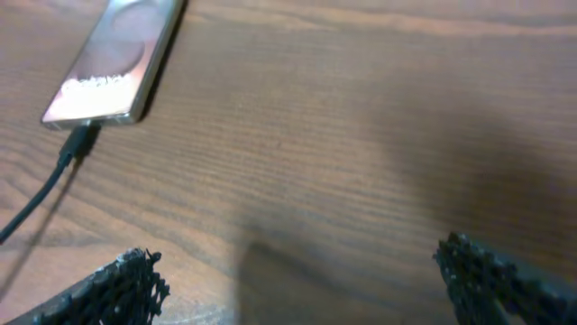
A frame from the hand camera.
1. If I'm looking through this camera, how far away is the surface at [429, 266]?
12.4 cm
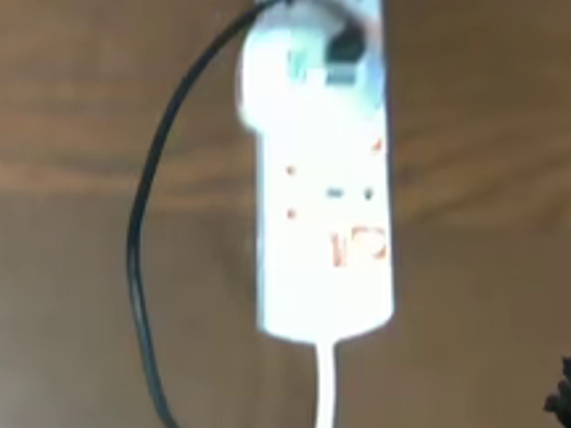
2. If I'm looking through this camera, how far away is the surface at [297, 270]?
43.5 cm
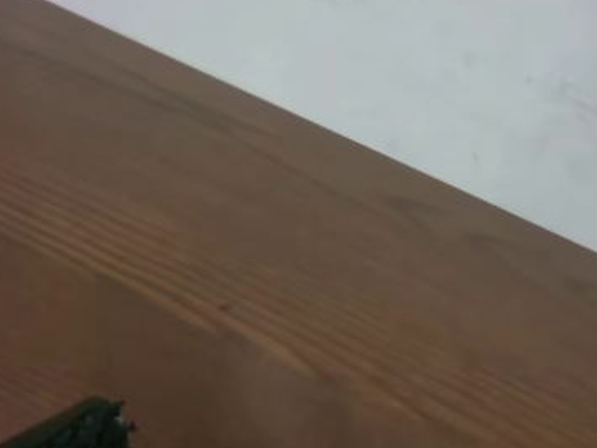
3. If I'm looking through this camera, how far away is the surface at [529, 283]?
47.6 cm
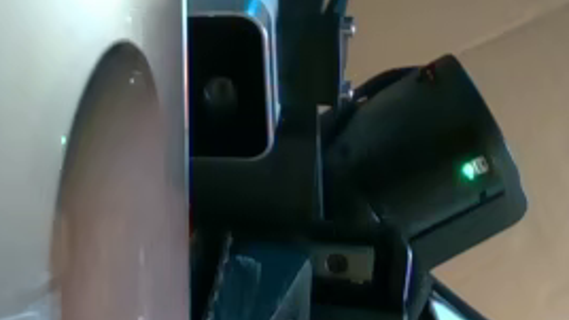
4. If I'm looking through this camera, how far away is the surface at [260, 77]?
16.5 cm
